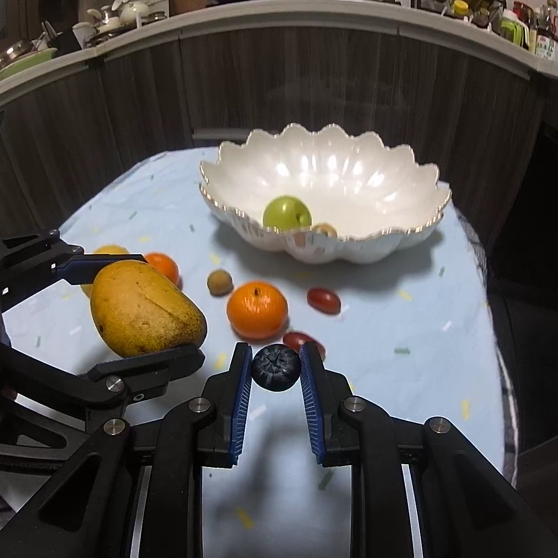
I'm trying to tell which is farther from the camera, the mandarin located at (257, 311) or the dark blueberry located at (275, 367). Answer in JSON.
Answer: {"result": "mandarin"}
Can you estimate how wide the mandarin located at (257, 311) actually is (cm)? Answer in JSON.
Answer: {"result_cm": 4.7}
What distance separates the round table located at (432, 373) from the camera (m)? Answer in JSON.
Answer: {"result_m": 0.187}
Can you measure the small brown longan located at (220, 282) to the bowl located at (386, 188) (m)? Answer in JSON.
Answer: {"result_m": 0.254}
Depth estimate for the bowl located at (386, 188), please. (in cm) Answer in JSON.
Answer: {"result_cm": 35.1}
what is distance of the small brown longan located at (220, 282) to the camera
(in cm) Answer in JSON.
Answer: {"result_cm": 24.9}
